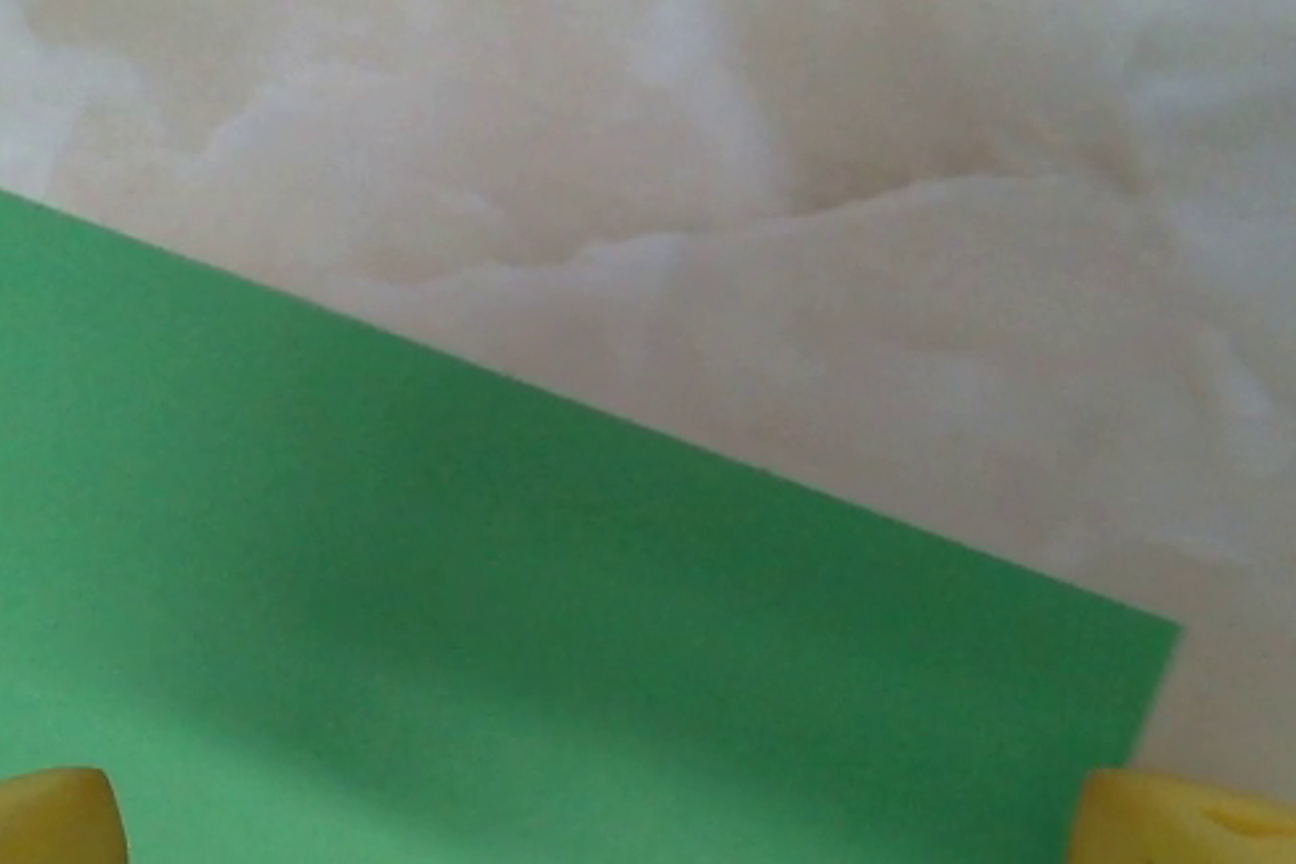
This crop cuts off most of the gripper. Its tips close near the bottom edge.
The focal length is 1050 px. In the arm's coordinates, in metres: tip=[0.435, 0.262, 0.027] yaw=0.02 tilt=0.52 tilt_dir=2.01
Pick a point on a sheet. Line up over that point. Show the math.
Sheet: pixel (406, 740)
Spot straight below the gripper: (629, 775)
Gap right in the image ≈ -0.024 m
Gap up in the image ≈ 0.002 m
Image right, in the arm's axes = (cos(yaw), sin(yaw)) = (cos(0.02), sin(0.02)) = (1.000, 0.020)
Image up, in the arm's axes = (-sin(yaw), cos(yaw)) = (-0.020, 1.000)
Move = gap right * image right + gap up * image up = -0.024 * (1.000, 0.020) + 0.002 * (-0.020, 1.000) = (-0.024, 0.002) m
Goal = tip + move = (0.435, 0.262) + (-0.024, 0.002) = (0.411, 0.264) m
Distance to move = sqrt((-0.024)^2 + 0.002^2) = 0.024 m
Lined up to begin with (within 0.02 m)? 0.024 >= 0.02, so no
